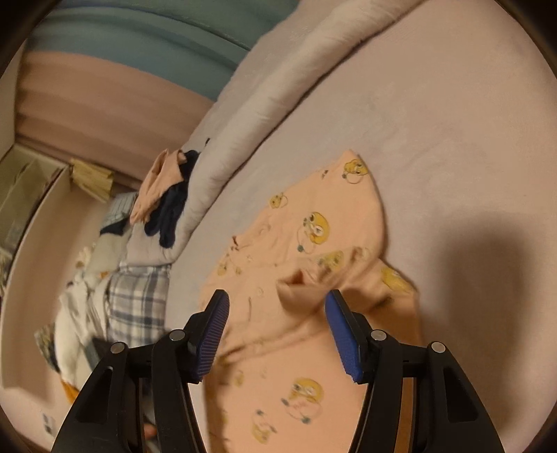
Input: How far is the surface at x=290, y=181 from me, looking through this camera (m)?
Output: 0.298 meters
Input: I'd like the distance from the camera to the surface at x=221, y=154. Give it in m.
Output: 0.461 meters
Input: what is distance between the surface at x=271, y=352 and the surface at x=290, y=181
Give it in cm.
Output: 22.3 centimeters
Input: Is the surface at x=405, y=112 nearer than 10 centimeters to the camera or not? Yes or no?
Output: No
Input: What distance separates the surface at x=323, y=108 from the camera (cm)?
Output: 28.2 centimeters
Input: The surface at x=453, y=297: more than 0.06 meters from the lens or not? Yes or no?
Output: Yes
